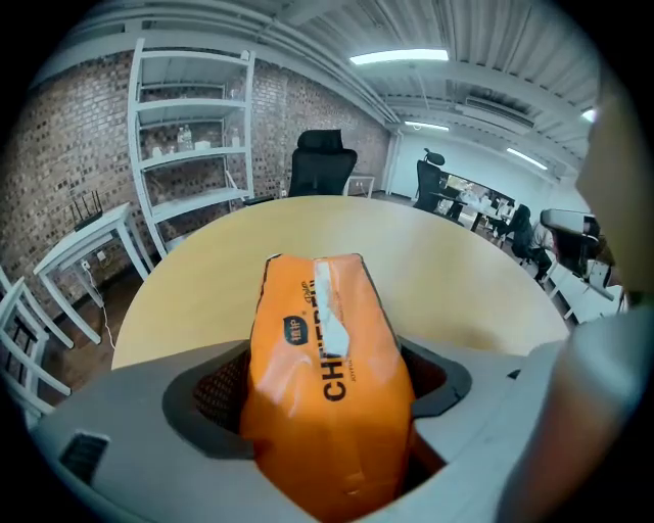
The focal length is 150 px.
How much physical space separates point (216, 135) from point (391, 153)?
17.694 feet

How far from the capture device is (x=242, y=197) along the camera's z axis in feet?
4.69

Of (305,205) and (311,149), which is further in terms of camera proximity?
(311,149)

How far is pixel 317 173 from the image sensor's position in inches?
38.01

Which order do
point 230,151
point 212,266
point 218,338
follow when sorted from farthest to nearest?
point 230,151
point 212,266
point 218,338

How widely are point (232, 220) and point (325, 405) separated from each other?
46.1cm

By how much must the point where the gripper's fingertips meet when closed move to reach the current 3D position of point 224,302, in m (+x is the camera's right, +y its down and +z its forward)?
(-0.137, -0.001, 0.065)

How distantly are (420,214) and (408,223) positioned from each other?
0.607 feet

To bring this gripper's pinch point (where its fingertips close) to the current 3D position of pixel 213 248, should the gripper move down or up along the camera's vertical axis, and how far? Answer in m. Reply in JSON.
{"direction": "up", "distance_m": 0.080}

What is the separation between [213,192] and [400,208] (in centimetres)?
170.8

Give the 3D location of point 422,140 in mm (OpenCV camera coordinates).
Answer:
(3158, -3944, 3754)

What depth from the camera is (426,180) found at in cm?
136.4

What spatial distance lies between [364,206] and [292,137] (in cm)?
226.2

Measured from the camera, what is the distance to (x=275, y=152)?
1.87 m

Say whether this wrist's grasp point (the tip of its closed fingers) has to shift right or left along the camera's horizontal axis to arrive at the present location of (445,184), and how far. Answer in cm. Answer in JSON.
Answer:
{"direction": "right", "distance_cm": 322.4}

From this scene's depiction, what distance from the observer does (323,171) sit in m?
0.94

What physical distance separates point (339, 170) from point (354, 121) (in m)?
3.18

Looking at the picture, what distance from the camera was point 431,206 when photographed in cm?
142.9

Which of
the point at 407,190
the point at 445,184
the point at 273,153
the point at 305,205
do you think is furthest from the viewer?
the point at 407,190

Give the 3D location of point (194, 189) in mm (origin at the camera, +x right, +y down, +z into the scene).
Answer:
(-1427, -796, 1309)

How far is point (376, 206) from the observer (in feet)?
1.85

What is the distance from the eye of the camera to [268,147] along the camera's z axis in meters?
1.75

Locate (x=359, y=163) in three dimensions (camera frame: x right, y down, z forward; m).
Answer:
(0.890, -2.555, 3.592)

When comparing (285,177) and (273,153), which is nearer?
(273,153)

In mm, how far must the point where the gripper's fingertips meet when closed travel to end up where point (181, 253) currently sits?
342

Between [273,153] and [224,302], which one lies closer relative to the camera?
[224,302]

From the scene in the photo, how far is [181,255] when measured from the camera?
0.25 metres
